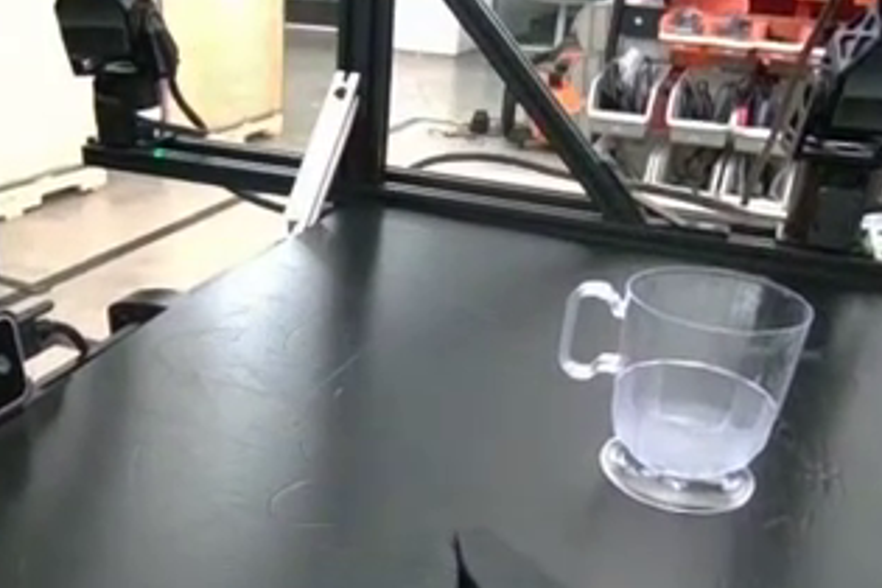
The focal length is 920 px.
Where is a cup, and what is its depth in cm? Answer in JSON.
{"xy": [712, 331], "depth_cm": 34.5}
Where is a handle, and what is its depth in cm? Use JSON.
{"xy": [595, 292], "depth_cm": 38.1}
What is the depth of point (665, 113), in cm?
192.5
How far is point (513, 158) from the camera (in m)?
0.81
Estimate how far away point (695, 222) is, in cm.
67.5
